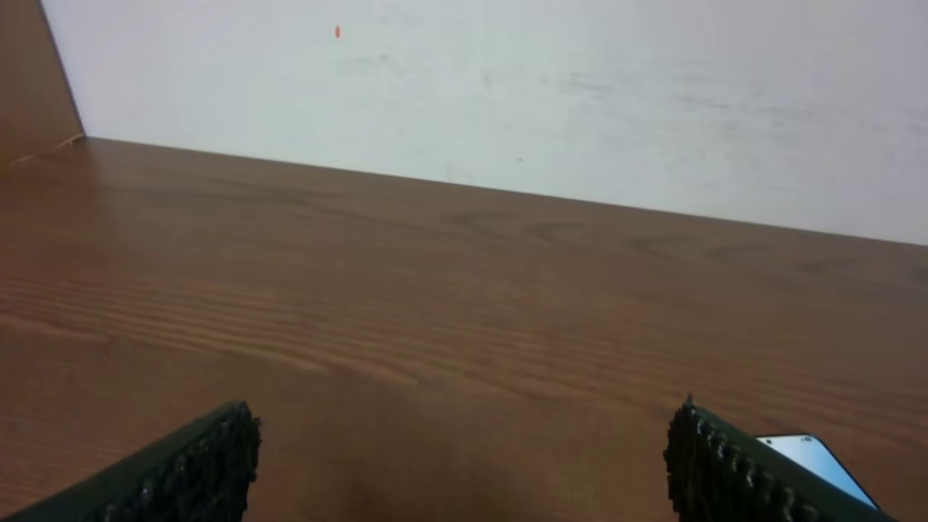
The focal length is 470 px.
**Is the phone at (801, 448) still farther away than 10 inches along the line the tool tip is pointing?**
No

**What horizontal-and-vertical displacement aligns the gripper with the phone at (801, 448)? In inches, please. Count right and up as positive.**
8.4, -6.5

